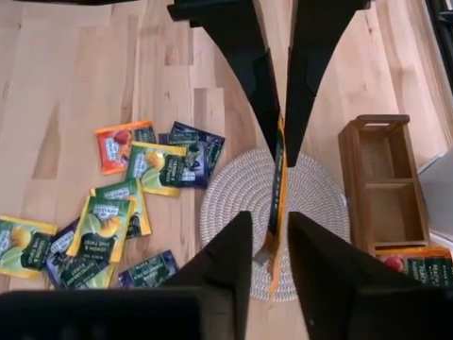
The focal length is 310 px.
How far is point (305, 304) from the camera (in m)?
0.086
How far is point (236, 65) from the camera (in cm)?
12.4
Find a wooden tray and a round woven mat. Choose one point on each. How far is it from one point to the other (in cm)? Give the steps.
Wooden tray: pixel (386, 179), depth: about 38.9 cm
Round woven mat: pixel (231, 204), depth: about 40.0 cm
Gap across the image: about 20.1 cm
Depth gap = 40.0 - 38.9 = 1.1 cm
Distance = sqrt(gap across the image^2 + depth gap^2) = sqrt(20.1^2 + 1.1^2) = 20.1 cm
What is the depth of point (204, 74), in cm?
46.2
